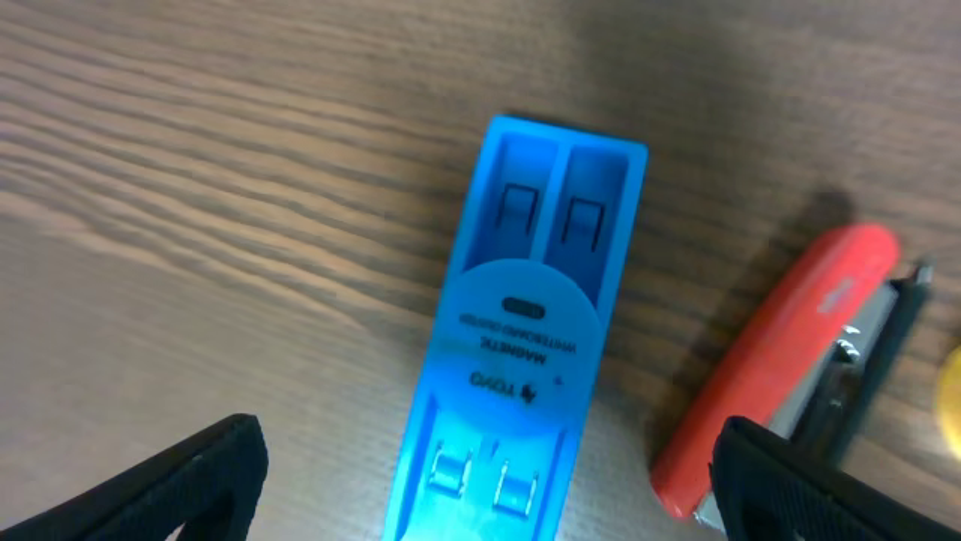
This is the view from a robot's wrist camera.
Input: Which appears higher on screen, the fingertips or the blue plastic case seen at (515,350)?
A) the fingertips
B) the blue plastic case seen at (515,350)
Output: B)
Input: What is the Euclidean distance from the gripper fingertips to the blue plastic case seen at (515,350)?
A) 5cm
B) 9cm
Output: A)
